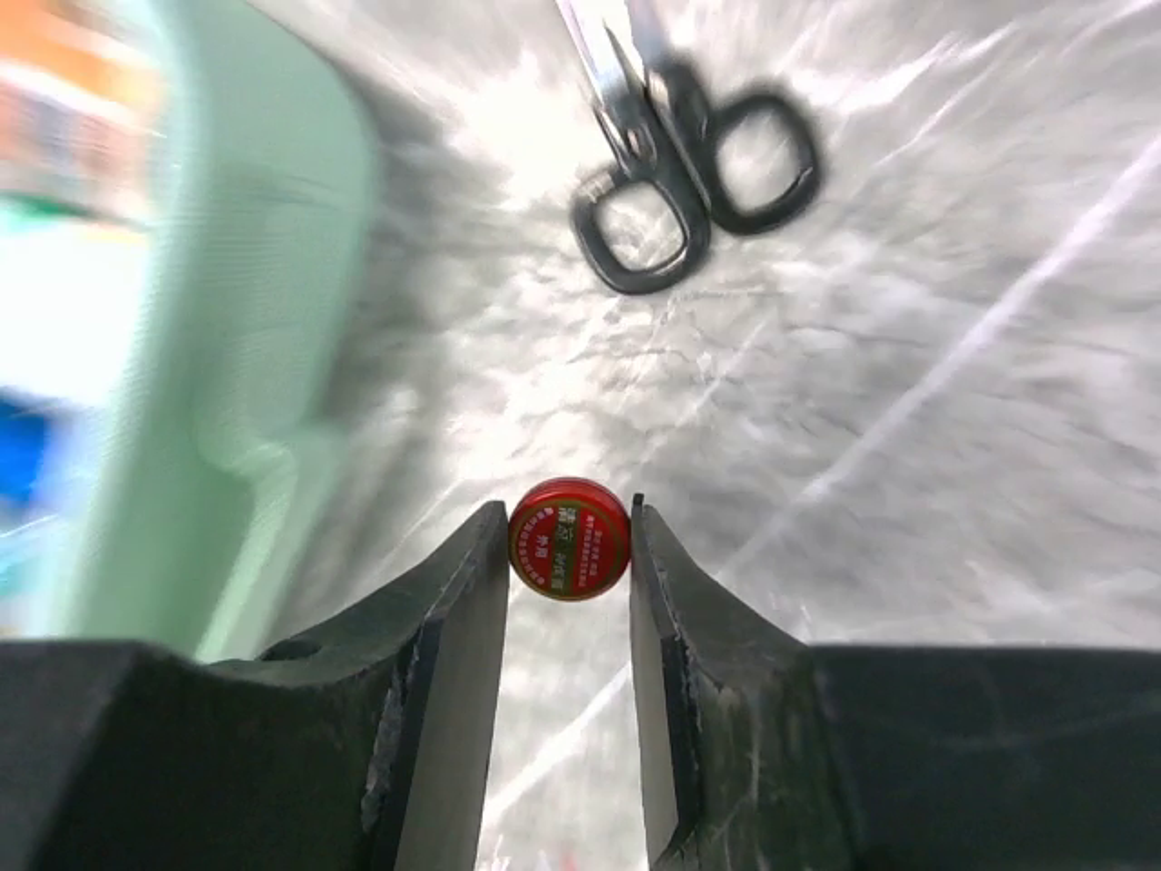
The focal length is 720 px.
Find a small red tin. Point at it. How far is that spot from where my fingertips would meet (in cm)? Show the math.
Where the fingertips would meet: pixel (568, 520), depth ~ 14.9 cm
Small red tin: pixel (570, 525), depth ~ 13.8 cm
Forward = object depth - fingertip depth = 13.8 - 14.9 = -1.1 cm
Right of the fingertips ~ 0.1 cm
Down from the fingertips ~ 0.0 cm
Straight-line distance = sqrt(forward**2 + right**2 + down**2) = sqrt((-1.1)**2 + 0.1**2 + 0.0**2) = 1.1 cm
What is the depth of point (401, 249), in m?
0.19
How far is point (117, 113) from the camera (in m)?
0.14
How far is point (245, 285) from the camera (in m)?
0.13
